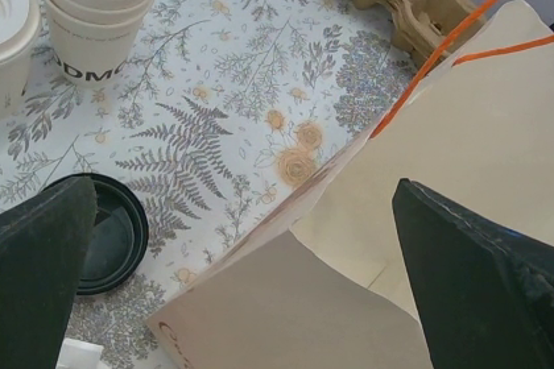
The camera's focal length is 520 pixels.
**How much lateral travel brings the tool tip in line with the black lid?**
left: 10.2 cm

**What's the camera's distance to the paper bag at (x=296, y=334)?**
22.7 cm

**Which side of the fingers is the paper bag on, and how far over?**
right: 2.2 cm

**What forward distance along the gripper's pointing direction separates the fingertips from the black lid?**
11.7 cm

